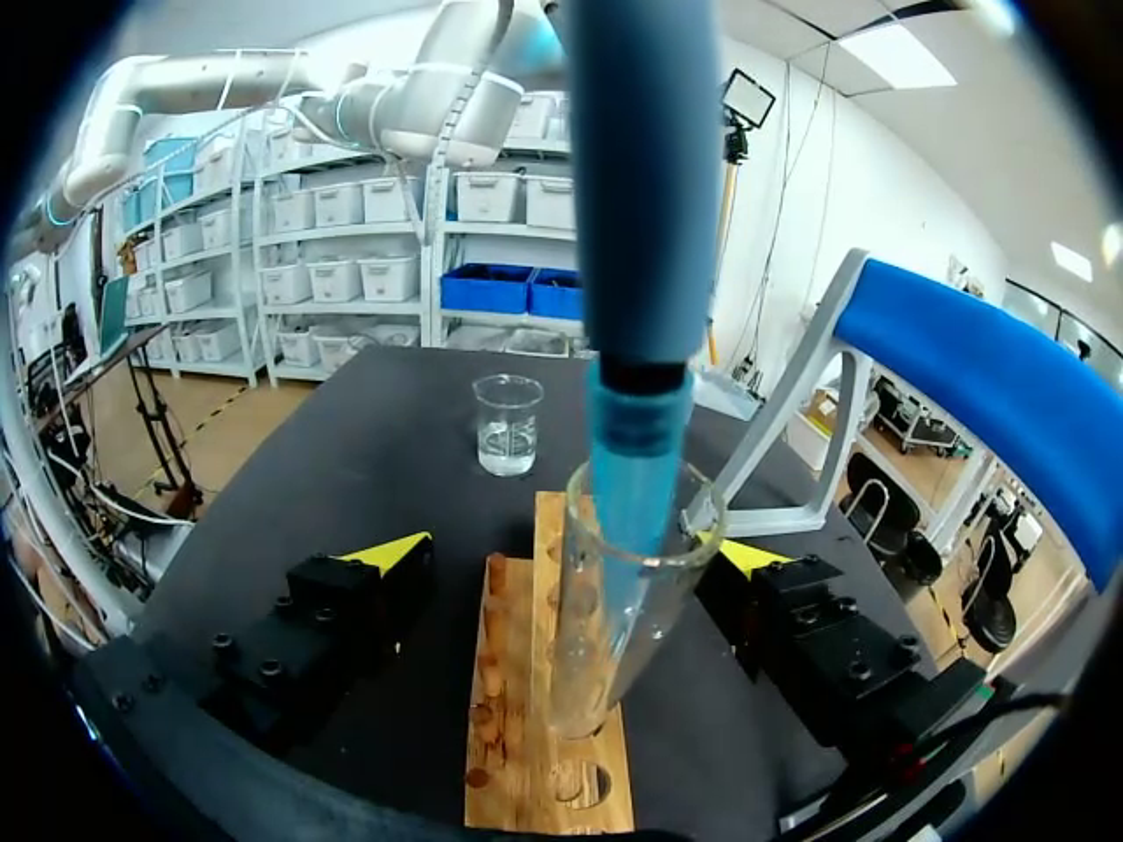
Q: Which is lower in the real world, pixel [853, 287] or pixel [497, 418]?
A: pixel [497, 418]
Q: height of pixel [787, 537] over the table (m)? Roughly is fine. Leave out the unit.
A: 0.00
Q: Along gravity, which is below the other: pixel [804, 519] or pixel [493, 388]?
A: pixel [804, 519]
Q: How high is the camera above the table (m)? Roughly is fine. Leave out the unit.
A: 0.24
